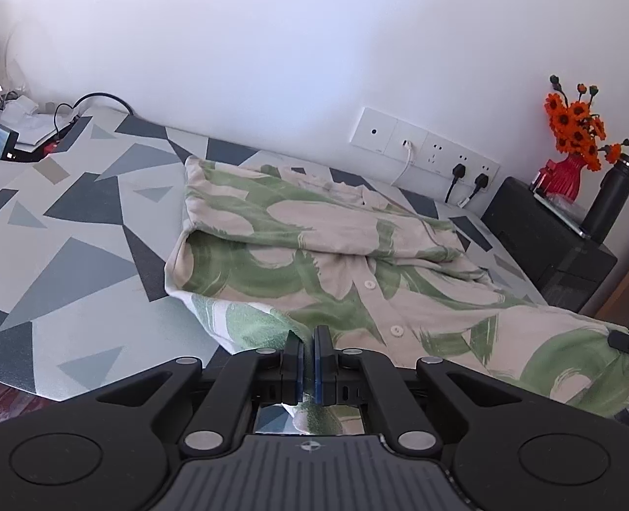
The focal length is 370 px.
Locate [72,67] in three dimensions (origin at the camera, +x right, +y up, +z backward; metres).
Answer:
(-0.519, 0.402, -0.574)

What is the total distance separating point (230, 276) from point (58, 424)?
331 mm

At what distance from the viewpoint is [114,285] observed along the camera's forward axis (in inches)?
13.47

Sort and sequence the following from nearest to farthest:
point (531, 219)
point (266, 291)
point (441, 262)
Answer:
point (266, 291), point (441, 262), point (531, 219)

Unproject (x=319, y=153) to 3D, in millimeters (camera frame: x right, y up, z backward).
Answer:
(13, 239, -829)

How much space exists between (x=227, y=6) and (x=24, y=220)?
55.3 cm

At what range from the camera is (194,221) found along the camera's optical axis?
41.2 centimetres

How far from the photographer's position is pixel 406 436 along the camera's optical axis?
2.45 inches

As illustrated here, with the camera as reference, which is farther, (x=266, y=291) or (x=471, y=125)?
(x=471, y=125)

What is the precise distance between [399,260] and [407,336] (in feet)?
0.525

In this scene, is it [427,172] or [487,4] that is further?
[427,172]

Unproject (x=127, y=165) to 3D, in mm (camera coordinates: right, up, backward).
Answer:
(-313, 149, -537)

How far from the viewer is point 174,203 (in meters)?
0.499

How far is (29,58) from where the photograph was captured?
0.523 m

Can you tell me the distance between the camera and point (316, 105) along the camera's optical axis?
758mm

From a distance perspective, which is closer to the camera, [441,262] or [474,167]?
[441,262]

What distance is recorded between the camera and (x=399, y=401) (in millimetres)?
76

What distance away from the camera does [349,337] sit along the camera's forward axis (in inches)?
13.52

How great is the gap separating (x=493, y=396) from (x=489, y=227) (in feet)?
3.245

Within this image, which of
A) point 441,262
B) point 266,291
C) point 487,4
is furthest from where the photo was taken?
point 487,4

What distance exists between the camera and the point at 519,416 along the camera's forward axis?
64mm

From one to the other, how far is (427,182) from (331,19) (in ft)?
1.595

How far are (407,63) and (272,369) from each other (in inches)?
31.83
